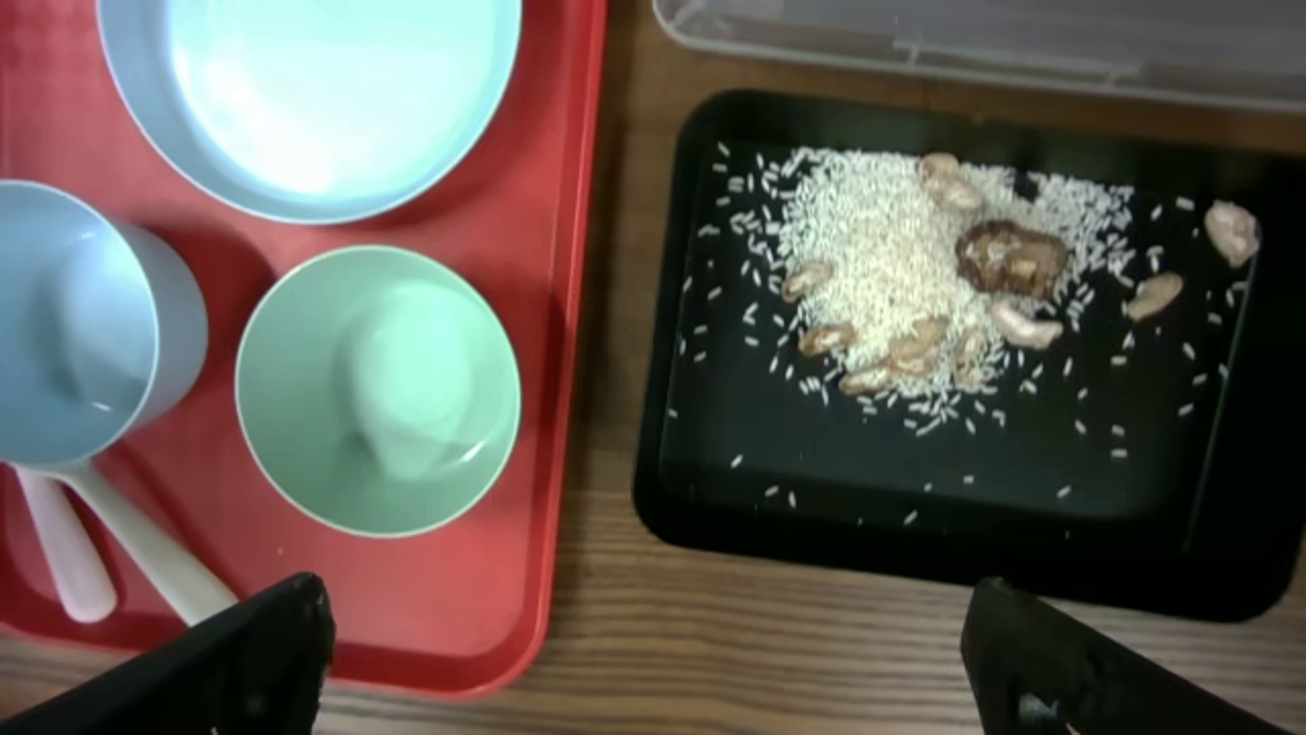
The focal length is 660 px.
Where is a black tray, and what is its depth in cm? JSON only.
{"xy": [1172, 533], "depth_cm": 30.0}
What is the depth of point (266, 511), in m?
0.326
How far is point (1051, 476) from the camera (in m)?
0.300
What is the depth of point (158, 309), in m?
0.272
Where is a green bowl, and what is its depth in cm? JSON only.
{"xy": [378, 380], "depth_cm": 31.3}
